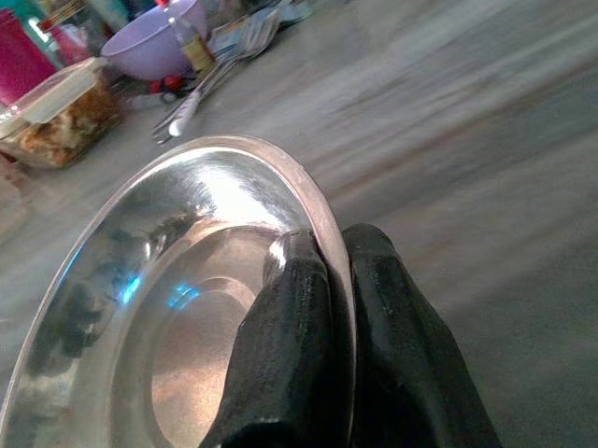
Tell me the distance from the camera to pixel x=496, y=89. Tell me briefly.
=> The distance between the lens and pixel x=496, y=89 is 17.6 cm.
Estimate the distance between the camera and pixel x=214, y=295. Answer in a sentence.
=> From where the picture was taken, pixel x=214, y=295 is about 15.1 cm away.
depth of pixel x=165, y=396
Tell me briefly.
=> Pixel x=165, y=396 sits 14.0 cm from the camera.
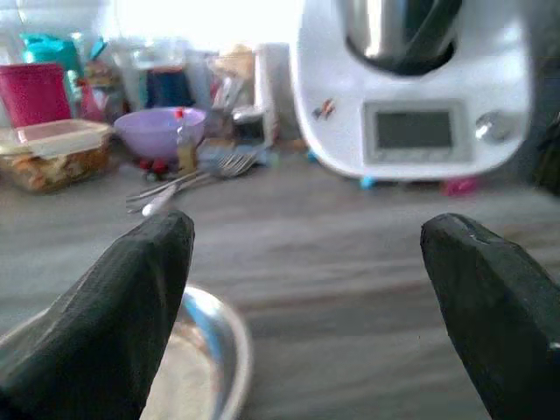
Tell me the distance from the camera to pixel x=259, y=73. Tell me briefly.
=> The distance between the lens and pixel x=259, y=73 is 61.0 cm.
Estimate the distance between the camera and pixel x=326, y=159. Answer in a sentence.
=> From where the picture was taken, pixel x=326, y=159 is about 42.4 cm away.
depth of pixel x=164, y=387
Tell me briefly.
=> Pixel x=164, y=387 sits 18.6 cm from the camera.
